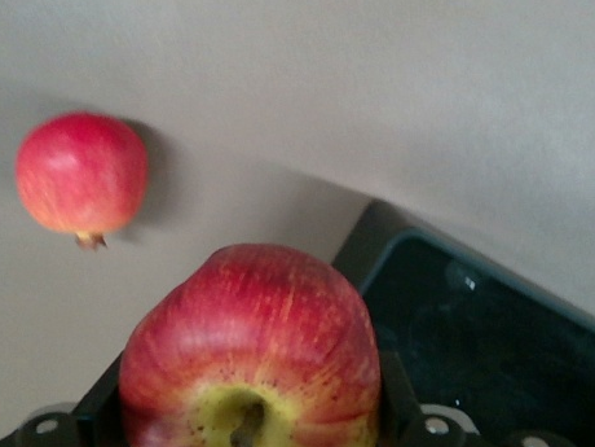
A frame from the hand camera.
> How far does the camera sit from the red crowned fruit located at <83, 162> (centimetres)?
About 28 cm
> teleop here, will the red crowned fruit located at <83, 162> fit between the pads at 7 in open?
Yes
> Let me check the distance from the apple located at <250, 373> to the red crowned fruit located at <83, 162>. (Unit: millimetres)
About 209 mm
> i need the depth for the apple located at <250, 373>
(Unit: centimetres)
About 11 cm
